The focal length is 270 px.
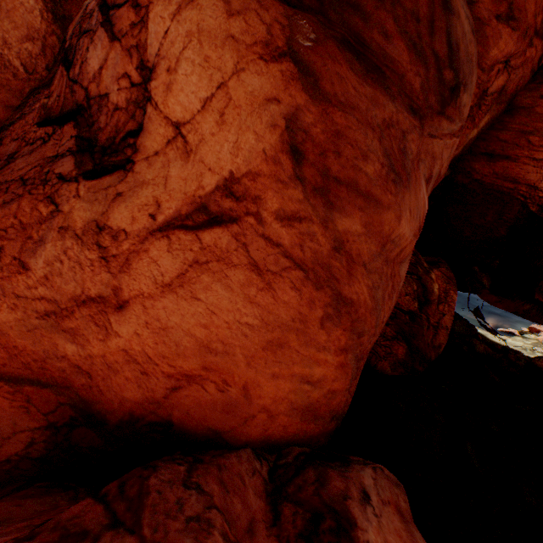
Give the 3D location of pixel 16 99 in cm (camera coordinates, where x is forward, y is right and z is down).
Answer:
(1002, -941, -634)

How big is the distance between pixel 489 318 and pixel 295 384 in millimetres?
53451

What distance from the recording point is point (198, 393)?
7.22 metres

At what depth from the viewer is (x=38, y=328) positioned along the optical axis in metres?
6.95

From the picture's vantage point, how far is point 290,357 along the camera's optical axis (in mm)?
7113

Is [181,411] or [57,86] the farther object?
[57,86]

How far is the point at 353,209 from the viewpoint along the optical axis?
7234mm

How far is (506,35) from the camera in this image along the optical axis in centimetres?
1204

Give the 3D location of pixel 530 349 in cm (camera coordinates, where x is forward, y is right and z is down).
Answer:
(3716, 3547, 1074)

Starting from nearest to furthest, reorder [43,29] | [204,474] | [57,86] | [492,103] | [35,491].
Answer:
[204,474], [35,491], [57,86], [43,29], [492,103]

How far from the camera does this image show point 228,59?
6.58m

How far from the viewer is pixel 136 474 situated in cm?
543

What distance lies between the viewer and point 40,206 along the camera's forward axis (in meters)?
7.10

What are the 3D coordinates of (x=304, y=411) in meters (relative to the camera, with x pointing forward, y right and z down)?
(7.77, 0.93, 3.99)

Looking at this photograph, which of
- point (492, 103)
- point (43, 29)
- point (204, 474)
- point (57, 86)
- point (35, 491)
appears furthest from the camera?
point (492, 103)

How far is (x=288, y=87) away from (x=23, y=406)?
34.5 feet

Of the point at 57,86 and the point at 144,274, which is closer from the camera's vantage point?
the point at 144,274

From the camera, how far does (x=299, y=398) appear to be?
7488 millimetres

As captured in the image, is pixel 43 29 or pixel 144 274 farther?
pixel 43 29

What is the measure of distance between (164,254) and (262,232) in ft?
8.12

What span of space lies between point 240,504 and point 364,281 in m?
5.97

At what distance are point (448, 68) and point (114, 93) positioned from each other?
10.3 m

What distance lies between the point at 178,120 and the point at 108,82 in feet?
8.93
